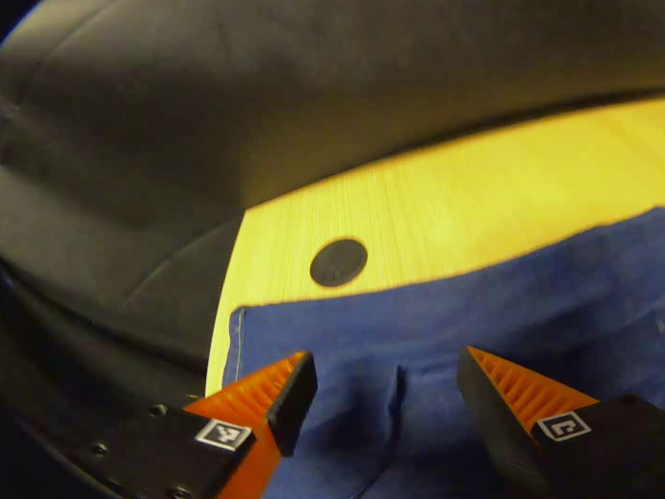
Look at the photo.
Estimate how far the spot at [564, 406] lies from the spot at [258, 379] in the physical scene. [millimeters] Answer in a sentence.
Going straight from the spot at [258, 379] to the spot at [564, 406] covers 119mm.
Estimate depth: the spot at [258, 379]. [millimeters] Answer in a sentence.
In camera coordinates, the spot at [258, 379] has a depth of 117mm.
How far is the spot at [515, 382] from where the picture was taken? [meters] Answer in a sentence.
Along the camera's viewing axis, the spot at [515, 382] is 0.092m out.
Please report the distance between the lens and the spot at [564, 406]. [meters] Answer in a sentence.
Along the camera's viewing axis, the spot at [564, 406] is 0.067m out.
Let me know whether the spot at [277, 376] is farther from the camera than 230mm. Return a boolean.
false
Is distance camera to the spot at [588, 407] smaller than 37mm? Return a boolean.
false
